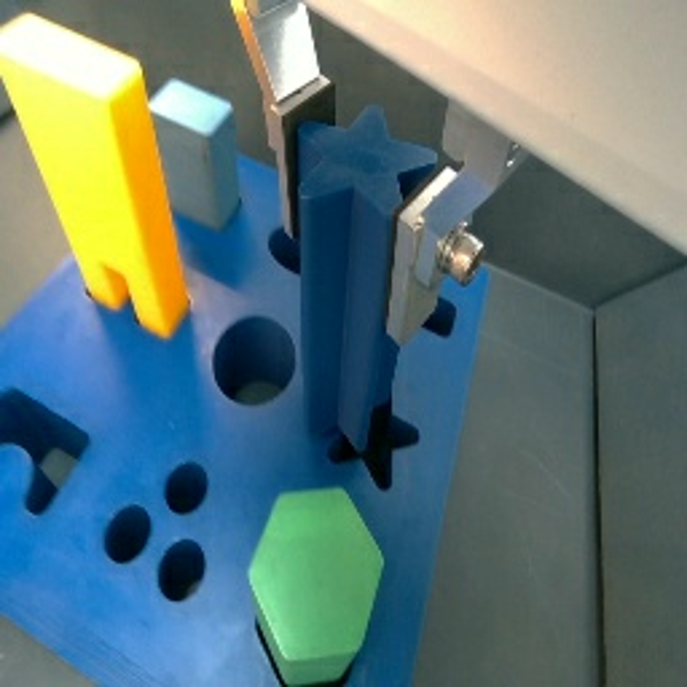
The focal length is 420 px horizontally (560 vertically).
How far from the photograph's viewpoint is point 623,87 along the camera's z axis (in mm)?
59

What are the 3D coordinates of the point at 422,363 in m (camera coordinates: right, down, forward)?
(0.047, 0.008, 0.228)

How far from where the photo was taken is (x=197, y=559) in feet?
0.607

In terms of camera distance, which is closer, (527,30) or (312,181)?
(527,30)

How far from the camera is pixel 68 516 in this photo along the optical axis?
0.174m

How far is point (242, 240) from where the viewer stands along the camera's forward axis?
0.846ft

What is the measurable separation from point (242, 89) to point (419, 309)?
0.285 meters

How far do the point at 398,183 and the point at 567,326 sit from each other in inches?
10.05

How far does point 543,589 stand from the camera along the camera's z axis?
22.8cm

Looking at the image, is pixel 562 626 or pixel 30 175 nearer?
pixel 562 626

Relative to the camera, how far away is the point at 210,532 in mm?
177

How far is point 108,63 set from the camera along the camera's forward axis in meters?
0.150

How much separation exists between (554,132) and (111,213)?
0.560ft

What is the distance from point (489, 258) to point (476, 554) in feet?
0.596

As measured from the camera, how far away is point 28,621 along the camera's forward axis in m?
0.156

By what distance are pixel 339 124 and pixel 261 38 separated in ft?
0.720

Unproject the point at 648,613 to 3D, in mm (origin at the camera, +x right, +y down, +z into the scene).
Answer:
(155, 101, 207)

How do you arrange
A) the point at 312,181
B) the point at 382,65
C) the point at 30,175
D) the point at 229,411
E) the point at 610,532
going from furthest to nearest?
the point at 30,175 → the point at 382,65 → the point at 610,532 → the point at 229,411 → the point at 312,181

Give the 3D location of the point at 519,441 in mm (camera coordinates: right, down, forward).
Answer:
(119, 48, 269)

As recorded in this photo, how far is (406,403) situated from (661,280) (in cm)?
21.4

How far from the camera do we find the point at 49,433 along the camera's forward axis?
22.4cm

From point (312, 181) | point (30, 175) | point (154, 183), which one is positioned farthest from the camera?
point (30, 175)
